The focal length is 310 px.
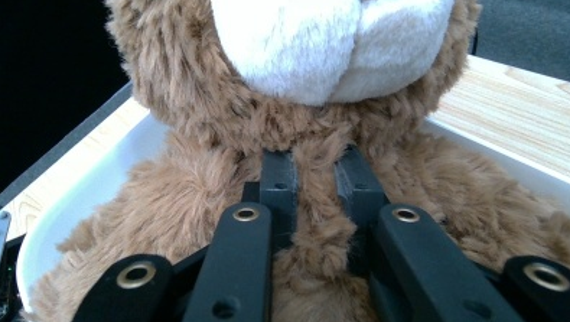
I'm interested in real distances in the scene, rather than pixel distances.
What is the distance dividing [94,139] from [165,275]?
44.3 cm

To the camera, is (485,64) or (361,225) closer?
(361,225)

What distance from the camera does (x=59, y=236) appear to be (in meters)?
0.18

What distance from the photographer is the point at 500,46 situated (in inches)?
43.90

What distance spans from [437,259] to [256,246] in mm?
34

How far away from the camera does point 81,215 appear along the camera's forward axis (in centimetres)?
18.8

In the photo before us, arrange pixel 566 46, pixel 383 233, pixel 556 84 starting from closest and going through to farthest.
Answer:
pixel 383 233 < pixel 556 84 < pixel 566 46

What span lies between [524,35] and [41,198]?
4.811 ft

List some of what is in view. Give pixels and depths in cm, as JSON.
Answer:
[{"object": "white tub", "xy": [85, 199], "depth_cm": 18.9}]

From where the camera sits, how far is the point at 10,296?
23.3cm

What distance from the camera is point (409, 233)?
0.07 metres

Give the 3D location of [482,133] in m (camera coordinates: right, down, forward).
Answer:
(0.185, -0.026, 0.292)

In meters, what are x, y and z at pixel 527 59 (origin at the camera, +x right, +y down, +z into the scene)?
(0.824, -0.344, 1.059)

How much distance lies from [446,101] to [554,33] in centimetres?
116.4

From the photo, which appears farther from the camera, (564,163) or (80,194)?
(564,163)

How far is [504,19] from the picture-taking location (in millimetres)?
1183

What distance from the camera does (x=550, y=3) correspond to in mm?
1172

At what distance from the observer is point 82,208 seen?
189mm
